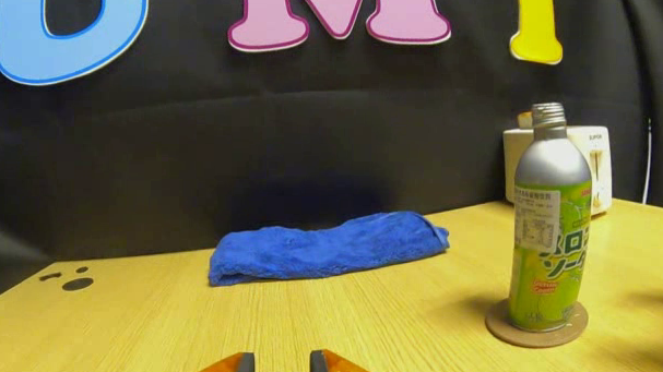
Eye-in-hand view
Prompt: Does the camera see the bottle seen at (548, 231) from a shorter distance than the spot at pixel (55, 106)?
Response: Yes.

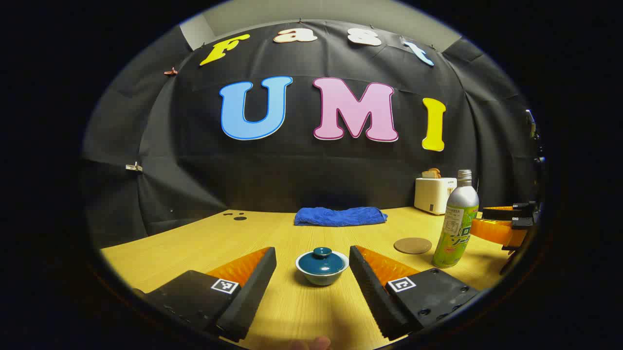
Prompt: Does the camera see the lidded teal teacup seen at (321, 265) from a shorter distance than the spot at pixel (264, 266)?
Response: No.

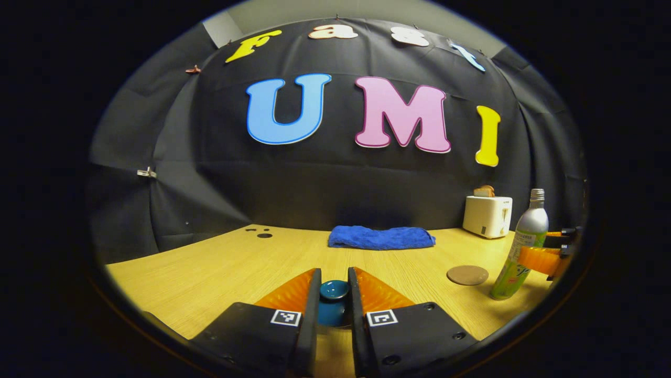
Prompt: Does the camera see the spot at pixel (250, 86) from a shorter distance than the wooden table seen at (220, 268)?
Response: No.

